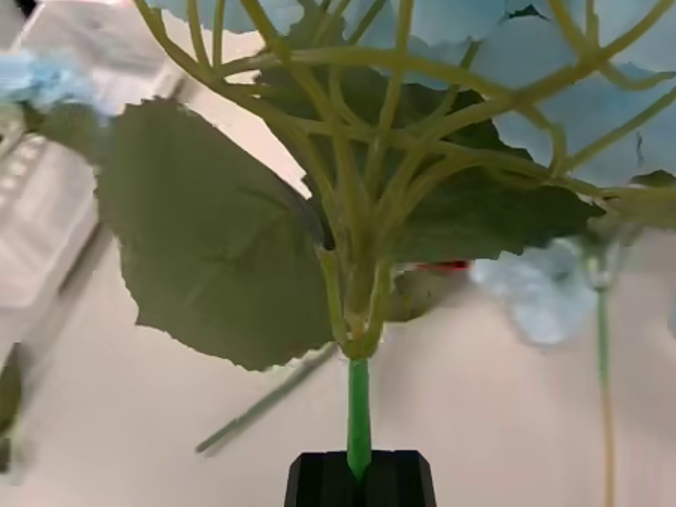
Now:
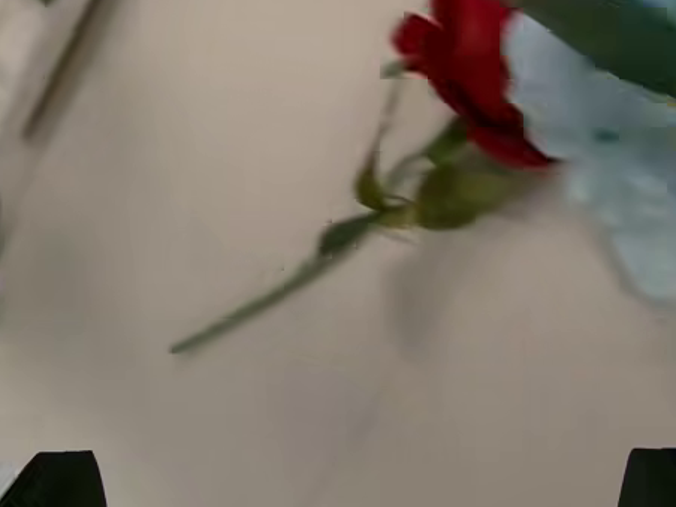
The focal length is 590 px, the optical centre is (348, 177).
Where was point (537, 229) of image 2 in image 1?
[465, 310]
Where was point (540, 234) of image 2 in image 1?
[467, 313]
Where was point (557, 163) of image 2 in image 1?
[472, 263]
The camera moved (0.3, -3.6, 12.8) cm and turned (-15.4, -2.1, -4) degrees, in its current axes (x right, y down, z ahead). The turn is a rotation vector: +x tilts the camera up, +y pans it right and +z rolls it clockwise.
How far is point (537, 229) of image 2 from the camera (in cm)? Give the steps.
In image 1: (465, 310)
Lens distortion: small
With the camera's turn undone = (465, 310) rotated by (15.4, 2.1, 4) degrees = (481, 158)
Shift in y = 158 - 229 = -71 px
Pixels from centre = 158 - 177 = -19 px
Depth = (focal length * move down - pixels from centre * move ahead) / shift = (590 * (-3.6) - (-19) * 12.8) / (-71) = (-2124 - (-243.2)) / (-71) = -1880.8 / (-71) = 26.5 cm
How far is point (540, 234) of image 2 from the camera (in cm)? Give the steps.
In image 1: (467, 313)
Lens distortion: small
With the camera's turn undone = (467, 313) rotated by (15.4, 2.1, 4) degrees = (482, 161)
Shift in y = 161 - 234 = -73 px
Pixels from centre = 161 - 177 = -16 px
Depth = (focal length * move down - pixels from centre * move ahead) / shift = (590 * (-3.6) - (-16) * 12.8) / (-73) = (-2124 - (-204.8)) / (-73) = -1919.2 / (-73) = 26.3 cm
